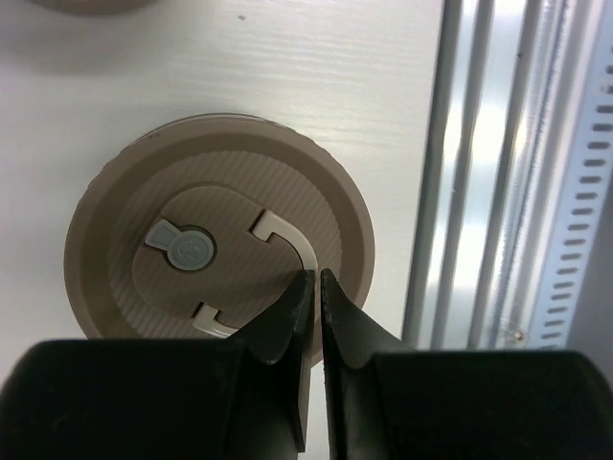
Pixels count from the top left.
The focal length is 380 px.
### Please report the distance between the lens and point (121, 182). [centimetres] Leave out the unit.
12.0

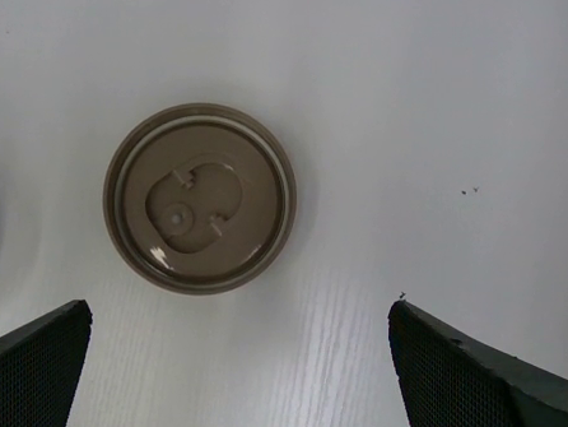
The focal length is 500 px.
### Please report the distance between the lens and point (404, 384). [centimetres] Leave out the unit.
13.9

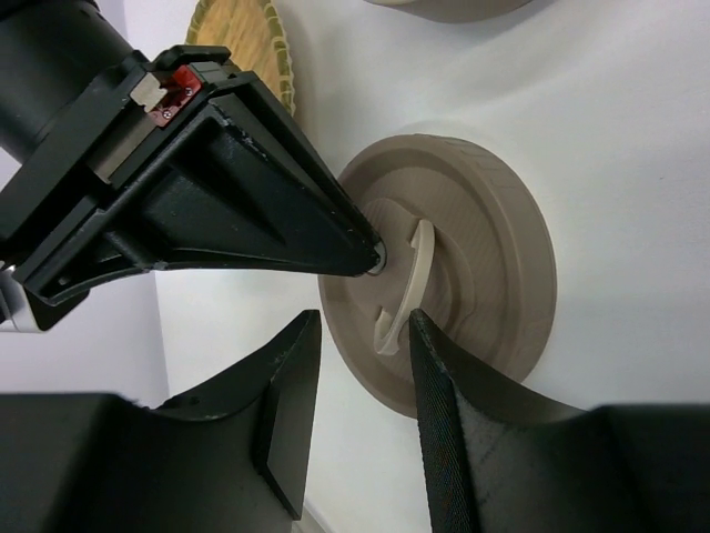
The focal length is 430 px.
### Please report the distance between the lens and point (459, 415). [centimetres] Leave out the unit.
7.2

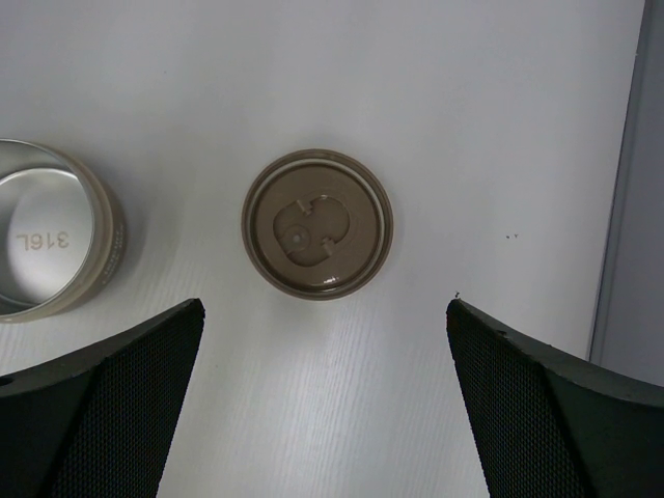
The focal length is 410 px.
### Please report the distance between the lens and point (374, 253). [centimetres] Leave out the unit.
32.4

